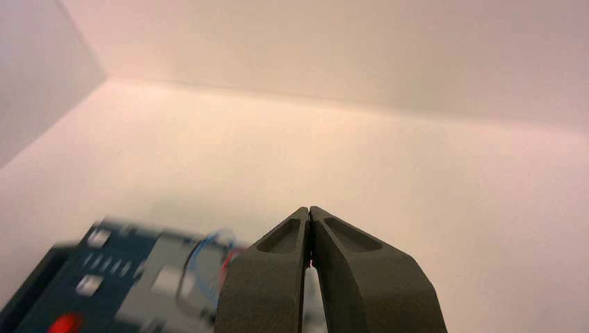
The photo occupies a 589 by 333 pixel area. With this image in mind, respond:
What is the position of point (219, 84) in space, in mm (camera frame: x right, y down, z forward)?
(-159, -182, 645)

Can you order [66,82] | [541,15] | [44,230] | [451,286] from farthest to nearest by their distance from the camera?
1. [66,82]
2. [44,230]
3. [541,15]
4. [451,286]

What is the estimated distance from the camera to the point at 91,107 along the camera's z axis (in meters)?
0.650

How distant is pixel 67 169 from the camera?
52.7cm

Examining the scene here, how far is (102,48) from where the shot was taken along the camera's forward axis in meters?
0.678

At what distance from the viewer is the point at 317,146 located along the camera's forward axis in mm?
494

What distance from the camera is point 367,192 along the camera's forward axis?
423mm

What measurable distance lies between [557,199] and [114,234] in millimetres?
583

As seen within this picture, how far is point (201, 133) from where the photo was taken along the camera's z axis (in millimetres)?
553

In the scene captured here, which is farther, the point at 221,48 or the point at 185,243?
the point at 221,48

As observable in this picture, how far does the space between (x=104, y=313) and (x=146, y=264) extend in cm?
6.3

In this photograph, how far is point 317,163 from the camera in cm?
47.0

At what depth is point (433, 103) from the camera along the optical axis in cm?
50.2

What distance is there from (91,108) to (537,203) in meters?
0.831

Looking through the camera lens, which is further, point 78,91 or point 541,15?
point 78,91

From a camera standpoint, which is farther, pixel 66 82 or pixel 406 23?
pixel 66 82

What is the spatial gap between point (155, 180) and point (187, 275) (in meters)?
0.207

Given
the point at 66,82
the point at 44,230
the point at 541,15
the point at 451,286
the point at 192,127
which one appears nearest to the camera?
the point at 451,286

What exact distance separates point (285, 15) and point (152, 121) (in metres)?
0.331

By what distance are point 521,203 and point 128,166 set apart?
60.6 cm

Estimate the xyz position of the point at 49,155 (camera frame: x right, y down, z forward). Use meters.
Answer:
(-0.464, -0.024, 0.558)

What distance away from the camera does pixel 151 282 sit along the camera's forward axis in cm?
34.2

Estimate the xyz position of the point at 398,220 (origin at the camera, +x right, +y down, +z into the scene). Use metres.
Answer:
(0.140, 0.071, 0.389)
